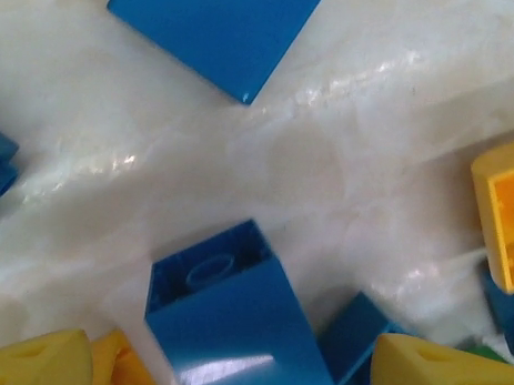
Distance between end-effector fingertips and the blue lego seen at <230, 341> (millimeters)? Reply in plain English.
Straight-line range from the fingertips to the blue lego seen at <230, 341>: 3 millimeters.
